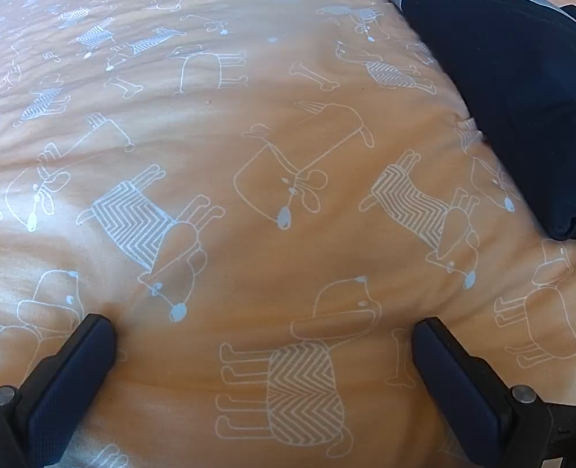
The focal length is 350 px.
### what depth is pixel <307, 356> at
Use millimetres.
Roughly 94 millimetres.

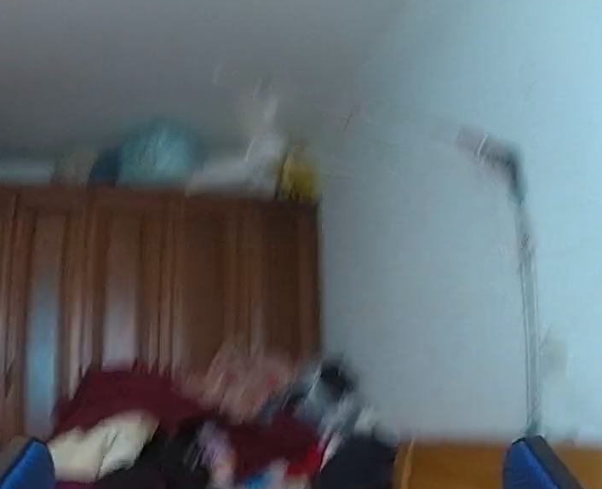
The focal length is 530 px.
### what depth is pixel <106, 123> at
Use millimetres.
Roughly 2615 millimetres.

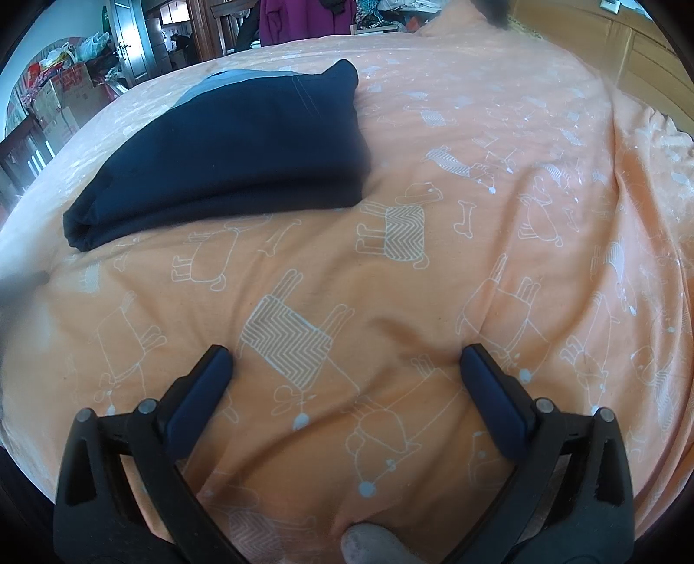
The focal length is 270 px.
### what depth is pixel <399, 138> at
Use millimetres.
Roughly 184 millimetres.

